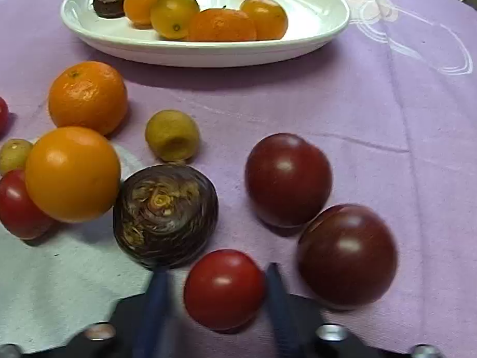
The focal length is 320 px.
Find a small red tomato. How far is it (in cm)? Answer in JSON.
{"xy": [223, 288], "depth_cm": 10.2}
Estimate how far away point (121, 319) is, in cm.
8.5
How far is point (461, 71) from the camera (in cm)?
23.5
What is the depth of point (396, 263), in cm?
10.2
